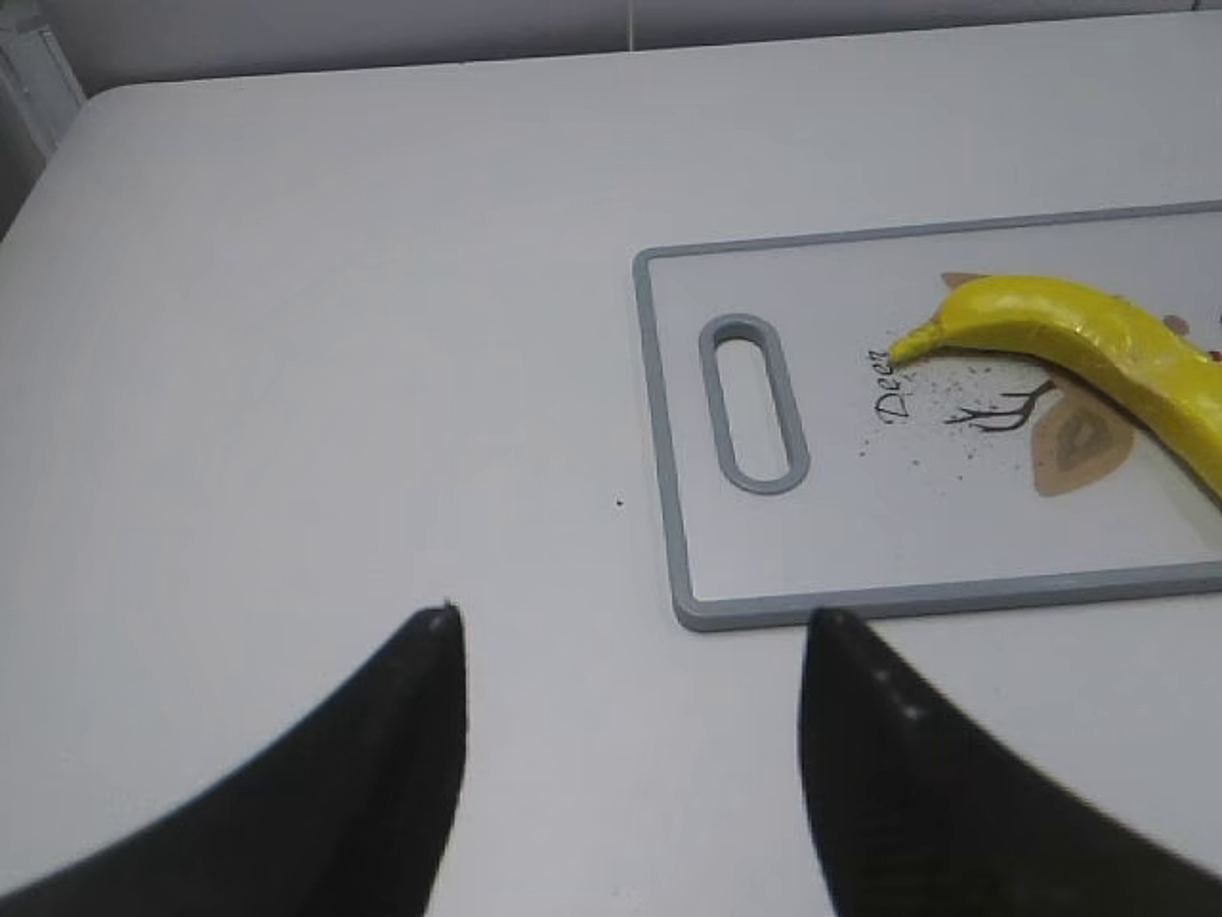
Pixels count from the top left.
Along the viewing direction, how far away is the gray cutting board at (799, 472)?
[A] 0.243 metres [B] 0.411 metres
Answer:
[B] 0.411 metres
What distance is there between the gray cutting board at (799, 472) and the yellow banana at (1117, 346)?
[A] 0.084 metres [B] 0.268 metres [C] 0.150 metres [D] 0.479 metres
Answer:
[C] 0.150 metres
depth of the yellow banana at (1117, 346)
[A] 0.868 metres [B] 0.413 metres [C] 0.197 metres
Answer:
[B] 0.413 metres
